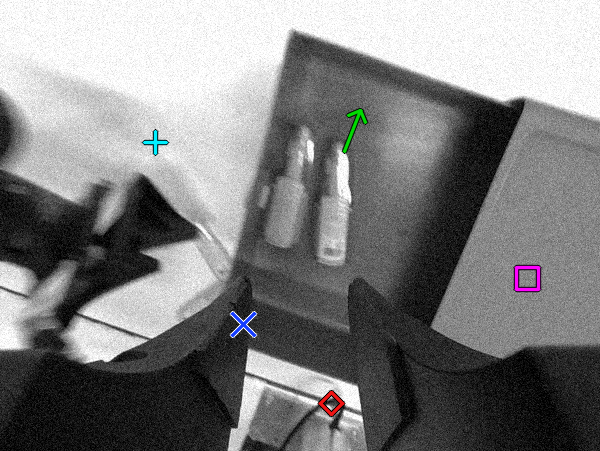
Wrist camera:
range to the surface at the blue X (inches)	5
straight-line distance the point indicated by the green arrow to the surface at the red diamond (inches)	15
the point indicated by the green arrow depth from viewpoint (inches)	10
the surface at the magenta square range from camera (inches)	7
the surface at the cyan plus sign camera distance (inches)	16
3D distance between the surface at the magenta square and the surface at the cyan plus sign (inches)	15
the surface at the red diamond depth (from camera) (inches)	19
